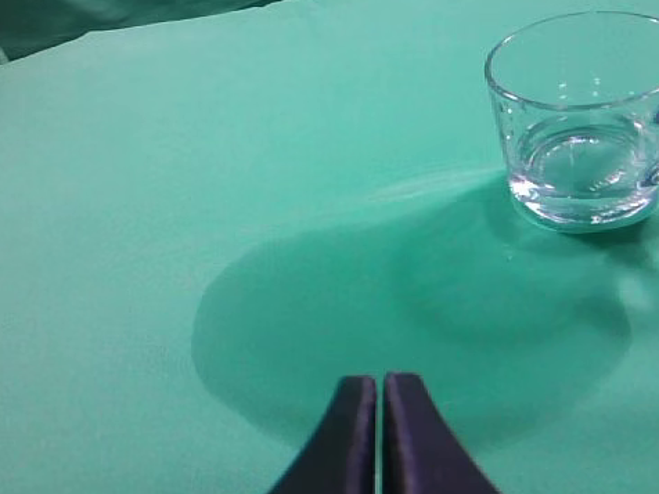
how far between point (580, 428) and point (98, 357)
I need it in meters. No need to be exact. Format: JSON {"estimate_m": 0.23}
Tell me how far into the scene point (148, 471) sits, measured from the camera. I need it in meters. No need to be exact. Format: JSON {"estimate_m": 0.28}
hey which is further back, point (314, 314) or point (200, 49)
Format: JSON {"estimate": "point (200, 49)"}
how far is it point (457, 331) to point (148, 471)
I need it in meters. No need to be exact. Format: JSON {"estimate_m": 0.14}
